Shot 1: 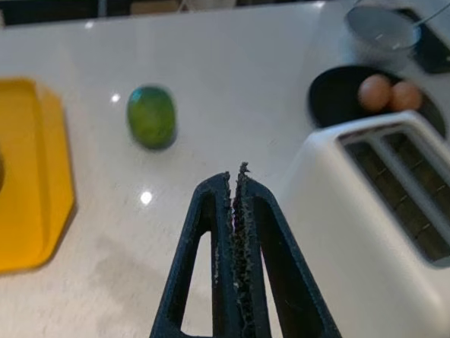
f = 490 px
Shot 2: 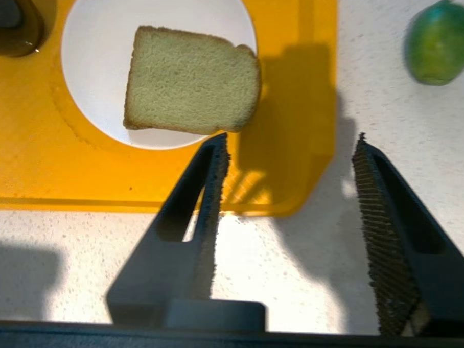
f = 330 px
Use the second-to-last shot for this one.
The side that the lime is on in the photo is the left.
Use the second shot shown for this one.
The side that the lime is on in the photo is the right.
